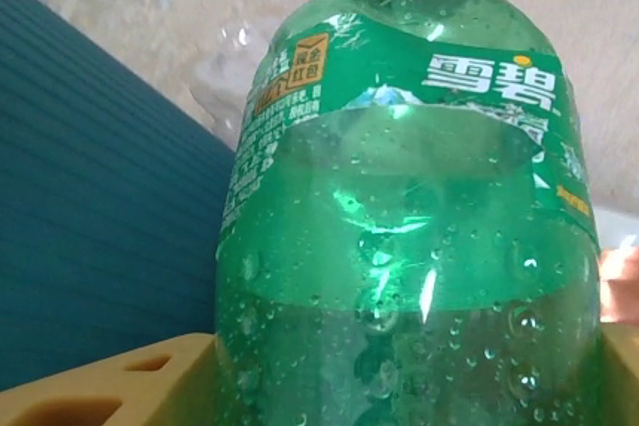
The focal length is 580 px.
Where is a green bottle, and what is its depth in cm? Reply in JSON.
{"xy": [409, 352], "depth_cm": 6.9}
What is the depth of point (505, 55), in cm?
9.0
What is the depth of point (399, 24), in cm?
9.2
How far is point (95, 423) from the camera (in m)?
0.07
